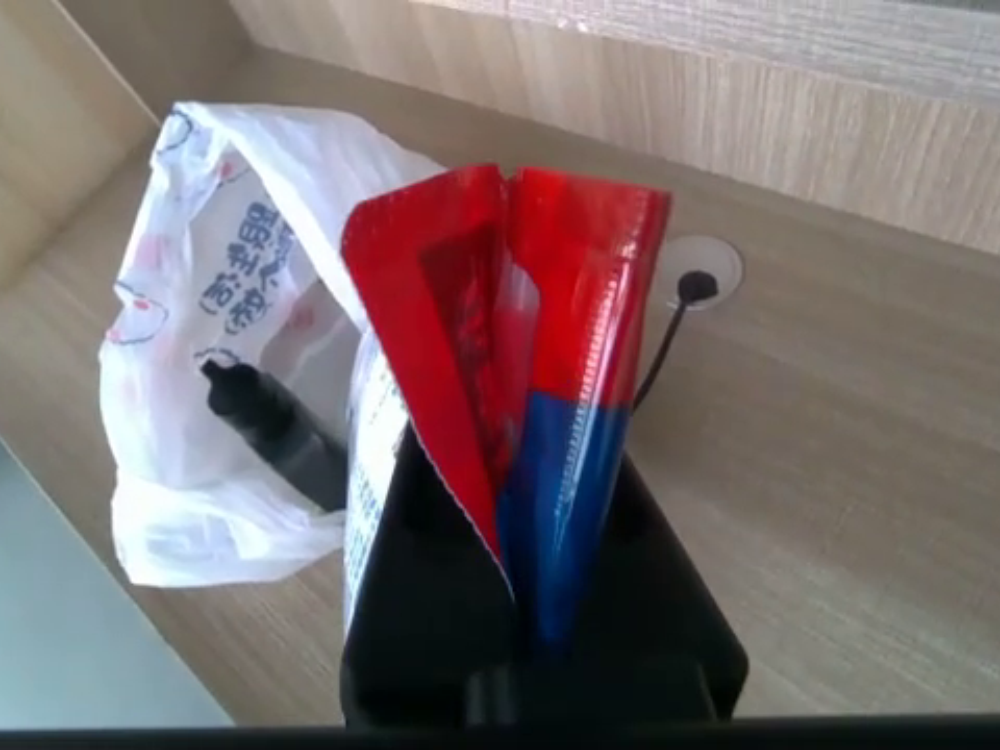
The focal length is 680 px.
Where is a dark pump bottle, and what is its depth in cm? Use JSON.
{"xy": [251, 398], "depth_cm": 34.9}
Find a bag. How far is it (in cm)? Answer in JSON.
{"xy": [236, 290], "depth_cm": 53.5}
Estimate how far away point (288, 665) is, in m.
0.406
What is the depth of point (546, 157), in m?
0.547
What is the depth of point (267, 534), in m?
0.388
